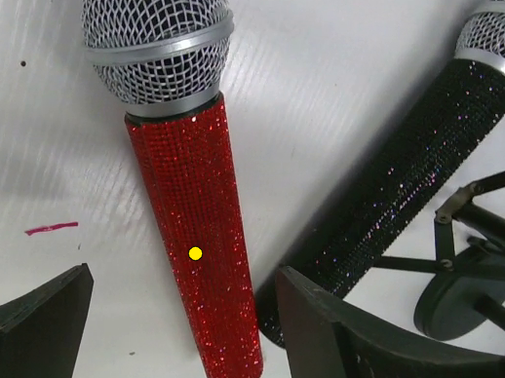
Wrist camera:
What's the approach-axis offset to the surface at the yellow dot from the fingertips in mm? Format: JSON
{"result_mm": 21}
